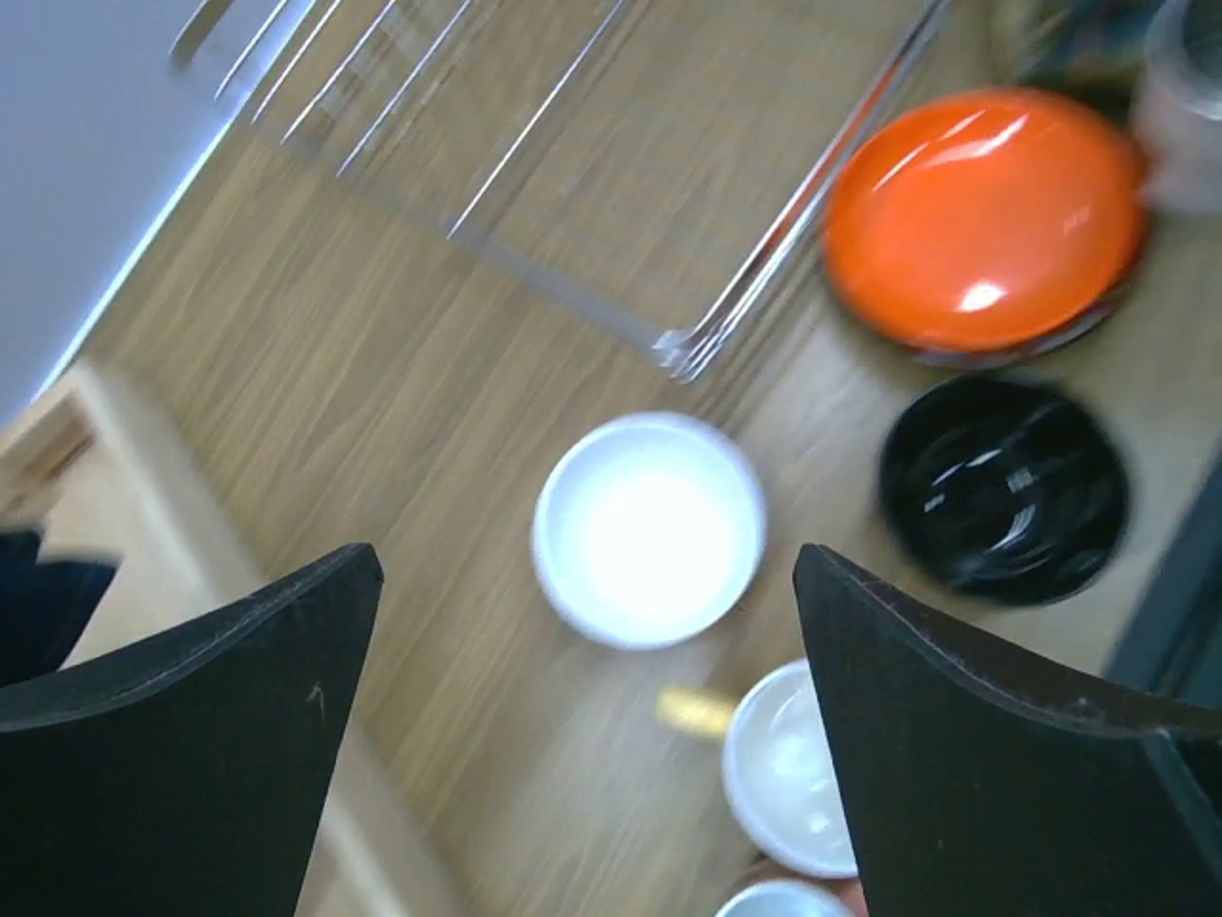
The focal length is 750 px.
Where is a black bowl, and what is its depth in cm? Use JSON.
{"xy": [1003, 488], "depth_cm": 38.3}
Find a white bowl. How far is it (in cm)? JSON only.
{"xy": [650, 530], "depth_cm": 42.4}
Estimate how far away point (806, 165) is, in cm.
46.4
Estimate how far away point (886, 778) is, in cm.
10.1
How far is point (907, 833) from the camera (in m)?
0.094
